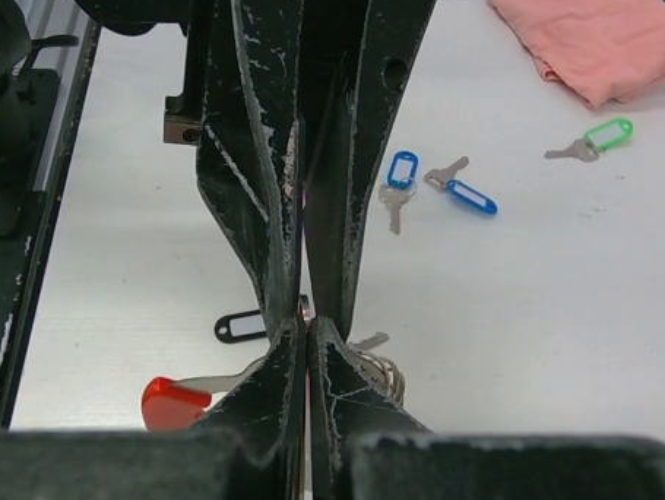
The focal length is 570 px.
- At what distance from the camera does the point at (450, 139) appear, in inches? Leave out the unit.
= 21.2
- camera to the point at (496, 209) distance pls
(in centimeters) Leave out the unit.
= 48.7
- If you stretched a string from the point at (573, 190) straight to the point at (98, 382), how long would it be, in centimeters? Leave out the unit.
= 42.2
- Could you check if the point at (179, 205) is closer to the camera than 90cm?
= yes
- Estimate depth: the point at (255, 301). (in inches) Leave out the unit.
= 16.6
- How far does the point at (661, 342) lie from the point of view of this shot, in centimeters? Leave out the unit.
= 43.1
